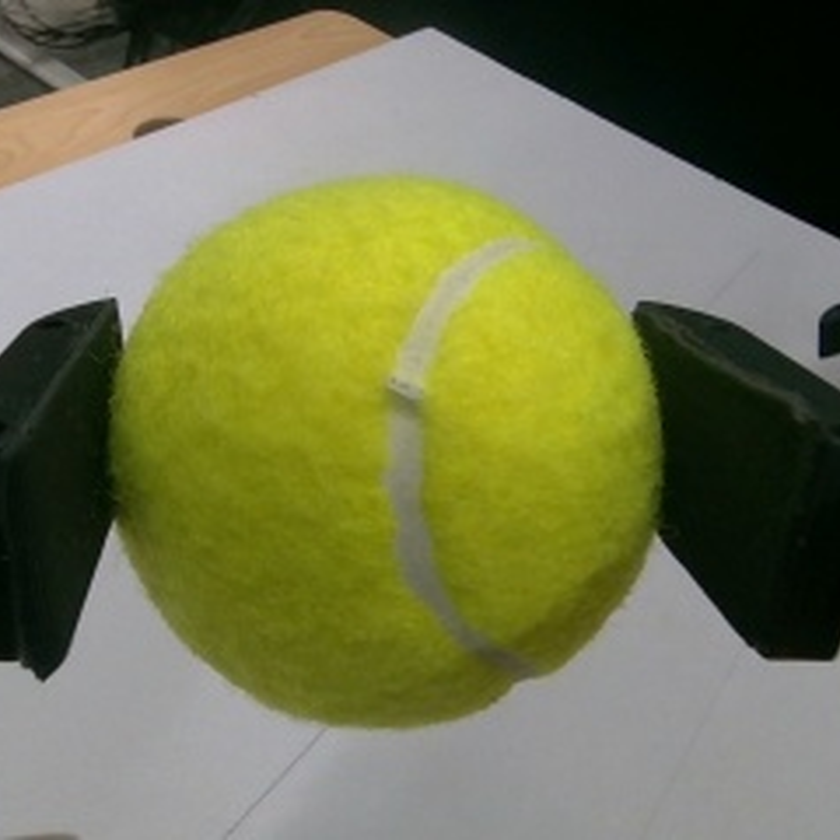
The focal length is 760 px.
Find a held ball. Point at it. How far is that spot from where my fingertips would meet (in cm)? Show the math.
Where the fingertips would meet: pixel (358, 387), depth ≈ 10.8 cm
Held ball: pixel (383, 442), depth ≈ 7.6 cm
Ahead = object depth - fingertip depth = 7.6 - 10.8 = -3.2 cm
Right of the fingertips ≈ 0.1 cm
Down from the fingertips ≈ 0.7 cm
Straight-line distance = √(ahead² + right² + down²) = √((-3.2)² + 0.1² + 0.7²) = 3.3 cm
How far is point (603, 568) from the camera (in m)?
0.086
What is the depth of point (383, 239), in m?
0.083
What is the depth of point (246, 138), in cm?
46.1
